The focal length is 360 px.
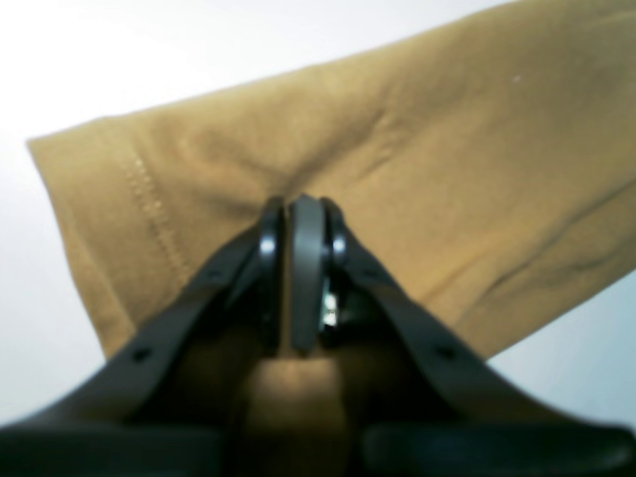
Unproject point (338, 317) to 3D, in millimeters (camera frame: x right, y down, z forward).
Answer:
(5, 22, 101)

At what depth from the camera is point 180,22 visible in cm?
11.9

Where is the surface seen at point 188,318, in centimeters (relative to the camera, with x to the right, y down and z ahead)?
(-2.7, 1.7, 7.2)

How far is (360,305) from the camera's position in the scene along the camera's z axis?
0.088m

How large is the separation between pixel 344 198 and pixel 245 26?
0.232 feet

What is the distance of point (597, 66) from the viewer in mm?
188

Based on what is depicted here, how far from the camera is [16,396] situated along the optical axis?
0.110 m

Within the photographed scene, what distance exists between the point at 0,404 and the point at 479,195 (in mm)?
190

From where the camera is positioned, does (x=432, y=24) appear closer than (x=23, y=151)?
No

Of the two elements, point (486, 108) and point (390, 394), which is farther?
point (486, 108)

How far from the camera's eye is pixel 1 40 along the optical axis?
102 millimetres

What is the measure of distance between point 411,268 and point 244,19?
112 millimetres

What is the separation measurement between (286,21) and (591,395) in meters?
0.237

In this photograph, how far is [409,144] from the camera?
0.471 ft

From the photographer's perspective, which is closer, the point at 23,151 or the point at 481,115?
the point at 23,151

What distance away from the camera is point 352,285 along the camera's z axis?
0.294ft

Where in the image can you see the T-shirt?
(429, 152)

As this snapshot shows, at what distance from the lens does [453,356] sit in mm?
66

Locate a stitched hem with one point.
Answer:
[144,199]
